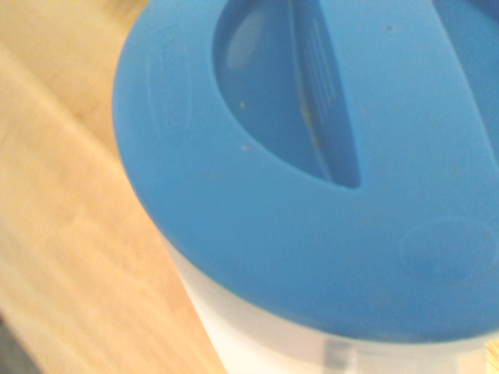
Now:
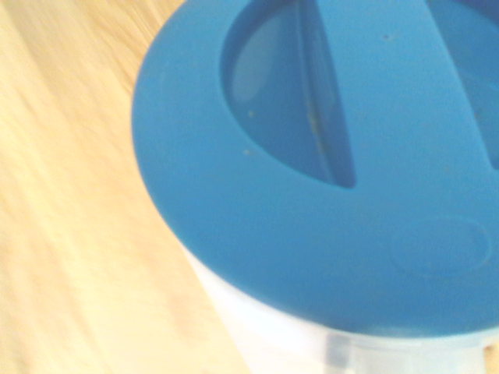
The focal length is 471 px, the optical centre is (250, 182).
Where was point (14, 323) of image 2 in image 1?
out of view
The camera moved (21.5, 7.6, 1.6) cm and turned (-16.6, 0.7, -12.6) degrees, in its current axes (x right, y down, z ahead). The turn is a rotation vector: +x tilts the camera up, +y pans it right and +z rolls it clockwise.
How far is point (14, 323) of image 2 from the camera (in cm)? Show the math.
Same point in image 1: out of view, so can't triangulate
Estimated depth ≈ 34.1 cm
